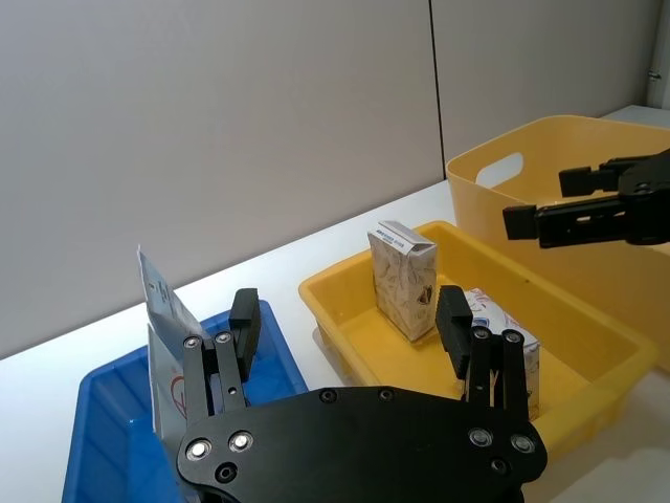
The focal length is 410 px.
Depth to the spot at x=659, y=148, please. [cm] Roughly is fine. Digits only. 44
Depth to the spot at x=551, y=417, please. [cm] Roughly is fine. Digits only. 25
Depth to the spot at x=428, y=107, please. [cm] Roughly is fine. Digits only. 65
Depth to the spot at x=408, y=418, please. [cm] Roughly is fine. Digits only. 12
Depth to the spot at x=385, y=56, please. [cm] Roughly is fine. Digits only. 58
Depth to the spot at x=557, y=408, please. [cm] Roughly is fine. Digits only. 26
